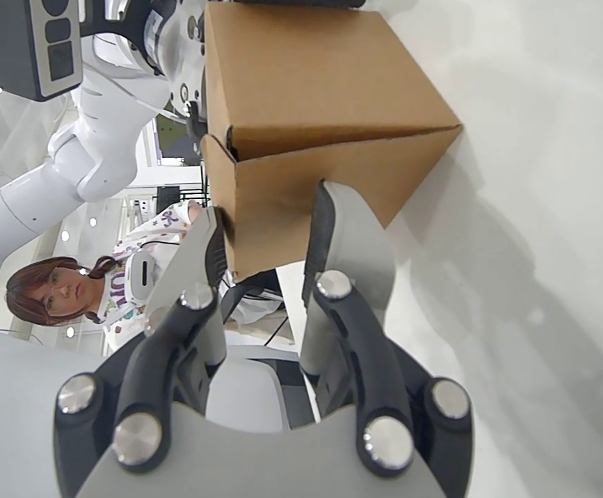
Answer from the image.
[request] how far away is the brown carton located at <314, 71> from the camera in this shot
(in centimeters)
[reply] Around 11.2 cm
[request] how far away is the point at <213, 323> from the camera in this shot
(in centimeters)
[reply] Around 8.4 cm
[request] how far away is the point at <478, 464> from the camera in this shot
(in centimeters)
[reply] Around 12.6 cm
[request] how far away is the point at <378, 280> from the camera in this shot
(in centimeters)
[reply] Around 9.3 cm
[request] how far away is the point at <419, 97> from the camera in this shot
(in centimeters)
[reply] Around 11.3 cm
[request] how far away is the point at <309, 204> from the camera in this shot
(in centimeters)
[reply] Around 12.0 cm
